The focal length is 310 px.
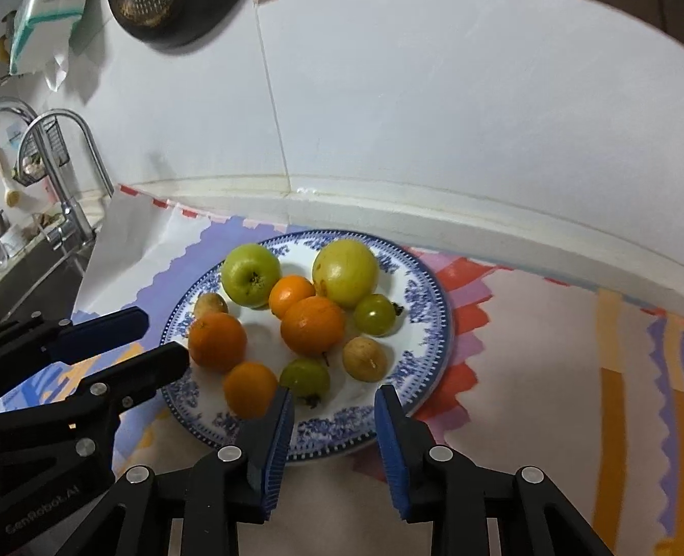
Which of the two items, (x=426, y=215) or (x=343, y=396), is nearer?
(x=343, y=396)

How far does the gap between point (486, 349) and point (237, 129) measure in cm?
31.3

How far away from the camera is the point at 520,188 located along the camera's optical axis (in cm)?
21.4

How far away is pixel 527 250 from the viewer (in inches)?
8.90

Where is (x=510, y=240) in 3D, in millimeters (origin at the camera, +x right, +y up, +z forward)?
(137, 33, 229)

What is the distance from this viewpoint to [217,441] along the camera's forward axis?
15.0 cm

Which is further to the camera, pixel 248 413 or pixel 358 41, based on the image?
pixel 358 41

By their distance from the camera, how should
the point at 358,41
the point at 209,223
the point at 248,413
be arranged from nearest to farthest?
the point at 248,413, the point at 358,41, the point at 209,223

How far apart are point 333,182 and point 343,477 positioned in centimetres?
25.0

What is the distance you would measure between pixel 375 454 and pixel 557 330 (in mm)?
162

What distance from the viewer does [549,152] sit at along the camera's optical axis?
0.603ft

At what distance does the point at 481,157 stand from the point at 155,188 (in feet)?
1.464

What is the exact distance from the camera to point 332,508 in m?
0.128

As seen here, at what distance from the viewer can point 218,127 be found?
12.02 inches

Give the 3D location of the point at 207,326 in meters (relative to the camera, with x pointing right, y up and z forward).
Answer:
(-0.088, -0.030, 0.190)

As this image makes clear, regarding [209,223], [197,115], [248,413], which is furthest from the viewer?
[209,223]

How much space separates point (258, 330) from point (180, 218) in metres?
0.245

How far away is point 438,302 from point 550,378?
98 millimetres

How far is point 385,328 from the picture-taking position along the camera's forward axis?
20.3cm

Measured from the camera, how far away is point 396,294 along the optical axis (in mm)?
236

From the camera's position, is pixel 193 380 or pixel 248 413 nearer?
pixel 248 413

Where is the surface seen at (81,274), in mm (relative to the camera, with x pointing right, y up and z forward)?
(-551, 25, 498)

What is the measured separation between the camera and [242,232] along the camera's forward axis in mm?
341
